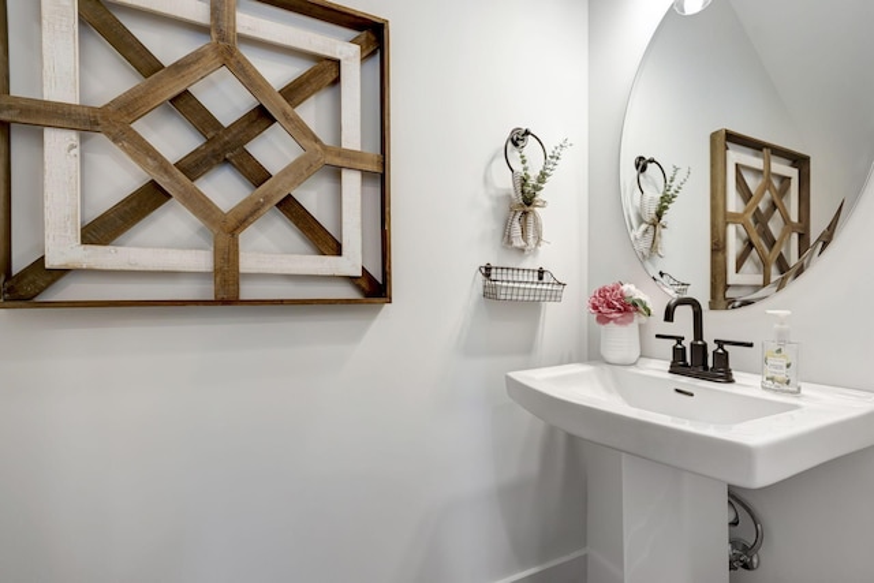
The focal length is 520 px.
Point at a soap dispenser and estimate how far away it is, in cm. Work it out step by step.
Pixel: (780, 358)
Opposite edges: (779, 310), (781, 392)
Apparent size = sqrt((781 - 779)^2 + (392 - 310)^2) = 82 px
Physical size: about 16.8 cm
Depth = focal length * physical size / apparent size = 520 * 16.8 / 82 = 106.5 cm
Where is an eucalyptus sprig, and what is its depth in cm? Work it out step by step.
Pixel: (542, 175)
Opposite edges: (522, 201), (566, 138)
Apparent size = sqrt((566 - 522)^2 + (201 - 138)^2) = 77 px
Physical size: about 20.6 cm
Depth = focal length * physical size / apparent size = 520 * 20.6 / 77 = 139.1 cm
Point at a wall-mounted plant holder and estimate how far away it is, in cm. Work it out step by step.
Pixel: (527, 191)
Opposite edges: (522, 250), (531, 131)
Apparent size = sqrt((531 - 522)^2 + (250 - 131)^2) = 119 px
Physical size: about 32.5 cm
Depth = focal length * physical size / apparent size = 520 * 32.5 / 119 = 142.0 cm
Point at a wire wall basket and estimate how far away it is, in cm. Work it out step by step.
Pixel: (520, 284)
Opposite edges: (482, 280), (563, 290)
Apparent size = sqrt((563 - 482)^2 + (290 - 280)^2) = 82 px
Physical size: about 22.0 cm
Depth = focal length * physical size / apparent size = 520 * 22.0 / 82 = 139.5 cm
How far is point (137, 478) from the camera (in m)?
1.05
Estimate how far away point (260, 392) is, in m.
1.16
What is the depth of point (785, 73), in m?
1.16
